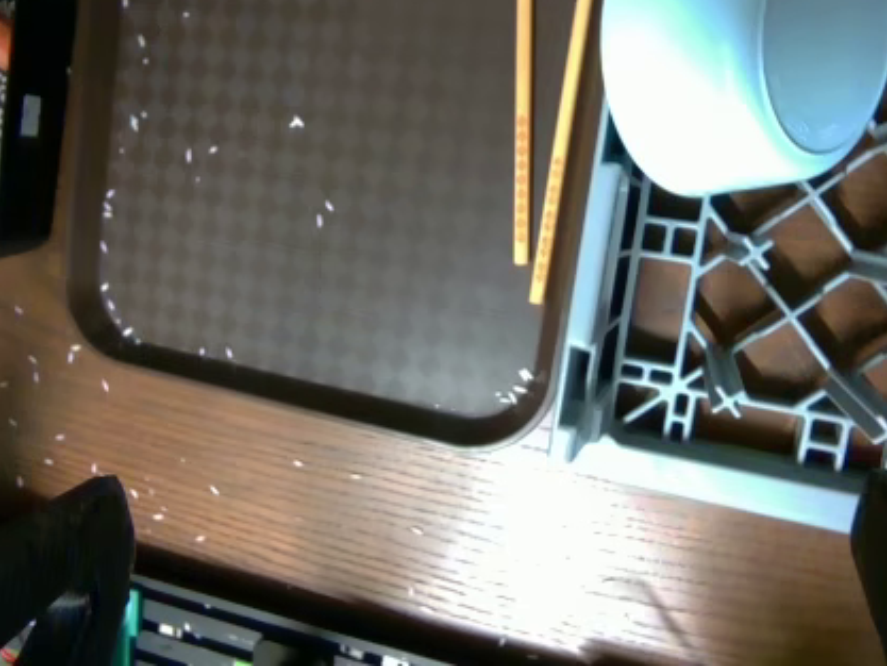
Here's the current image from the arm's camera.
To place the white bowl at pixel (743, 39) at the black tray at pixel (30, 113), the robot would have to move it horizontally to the left in the image.
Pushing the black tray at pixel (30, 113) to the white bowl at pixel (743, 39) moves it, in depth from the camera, closer
